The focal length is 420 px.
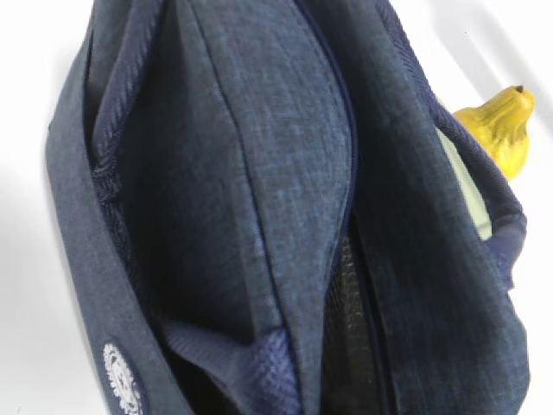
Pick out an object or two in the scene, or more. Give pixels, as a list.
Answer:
- bag (259,173)

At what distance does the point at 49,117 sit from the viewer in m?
0.289

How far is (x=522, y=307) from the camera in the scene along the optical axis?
1.251 feet

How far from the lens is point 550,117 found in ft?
1.589

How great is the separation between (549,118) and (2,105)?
52.7cm

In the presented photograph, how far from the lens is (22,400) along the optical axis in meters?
0.233

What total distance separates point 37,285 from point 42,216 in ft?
0.140

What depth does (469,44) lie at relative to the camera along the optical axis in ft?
1.571

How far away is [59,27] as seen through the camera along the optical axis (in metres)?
0.314

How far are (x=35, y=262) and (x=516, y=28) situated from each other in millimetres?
561

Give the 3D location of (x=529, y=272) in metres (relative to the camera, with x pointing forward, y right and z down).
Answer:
(0.397, 0.234, 0.073)

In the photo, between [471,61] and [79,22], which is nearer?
[79,22]

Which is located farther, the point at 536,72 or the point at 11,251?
the point at 536,72

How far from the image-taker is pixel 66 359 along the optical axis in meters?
0.246

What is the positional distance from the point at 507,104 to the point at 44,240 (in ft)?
1.225

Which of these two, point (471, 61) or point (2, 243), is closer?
point (2, 243)

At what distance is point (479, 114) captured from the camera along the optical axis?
0.389m

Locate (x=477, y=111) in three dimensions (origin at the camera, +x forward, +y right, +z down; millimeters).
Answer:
(392, 184, -75)
